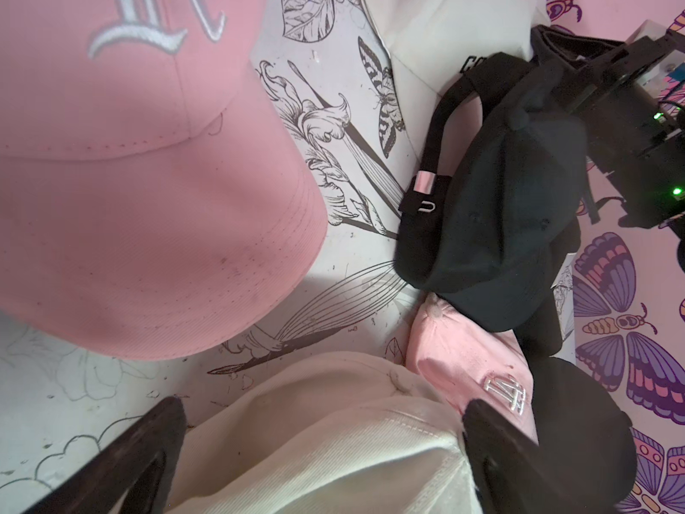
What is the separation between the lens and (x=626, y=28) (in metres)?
0.400

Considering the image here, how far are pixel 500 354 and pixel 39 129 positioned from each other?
1.170 ft

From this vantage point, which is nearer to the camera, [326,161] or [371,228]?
[326,161]

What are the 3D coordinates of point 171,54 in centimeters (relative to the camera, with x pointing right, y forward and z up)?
(-5.5, 8.8, 6.1)

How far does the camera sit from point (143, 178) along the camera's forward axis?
0.331ft

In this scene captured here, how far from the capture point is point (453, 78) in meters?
0.291

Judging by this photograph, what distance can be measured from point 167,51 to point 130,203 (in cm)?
5.0

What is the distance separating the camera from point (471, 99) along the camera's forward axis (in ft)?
0.895

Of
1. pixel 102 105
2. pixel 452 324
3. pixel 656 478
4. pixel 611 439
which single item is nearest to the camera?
pixel 102 105

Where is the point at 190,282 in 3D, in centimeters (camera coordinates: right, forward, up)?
(-6.2, 11.4, -1.0)

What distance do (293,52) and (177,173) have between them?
0.477 ft

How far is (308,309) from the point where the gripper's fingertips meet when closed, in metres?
0.106

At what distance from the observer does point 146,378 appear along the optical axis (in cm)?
13.6

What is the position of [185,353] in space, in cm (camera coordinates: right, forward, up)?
(-6.7, 12.0, -3.9)

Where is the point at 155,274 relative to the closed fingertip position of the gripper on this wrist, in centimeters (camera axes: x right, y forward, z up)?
(-6.7, 1.2, 4.2)

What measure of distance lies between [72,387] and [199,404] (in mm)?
56

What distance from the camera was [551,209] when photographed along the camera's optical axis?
8.68 inches

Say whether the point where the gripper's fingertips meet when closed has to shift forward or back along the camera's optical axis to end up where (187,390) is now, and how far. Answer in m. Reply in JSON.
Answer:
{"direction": "forward", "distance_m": 0.051}

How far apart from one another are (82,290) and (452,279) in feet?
0.739

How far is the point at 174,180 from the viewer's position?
10.7 cm

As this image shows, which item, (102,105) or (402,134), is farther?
(402,134)

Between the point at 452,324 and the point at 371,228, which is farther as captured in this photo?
the point at 452,324

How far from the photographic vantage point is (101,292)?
0.103 m

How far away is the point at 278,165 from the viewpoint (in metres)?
0.142

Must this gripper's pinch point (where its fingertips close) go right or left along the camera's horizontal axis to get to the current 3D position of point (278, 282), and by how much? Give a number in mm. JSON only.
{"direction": "left", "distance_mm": 25}

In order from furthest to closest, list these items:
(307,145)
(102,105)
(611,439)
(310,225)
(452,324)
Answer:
1. (611,439)
2. (452,324)
3. (307,145)
4. (310,225)
5. (102,105)
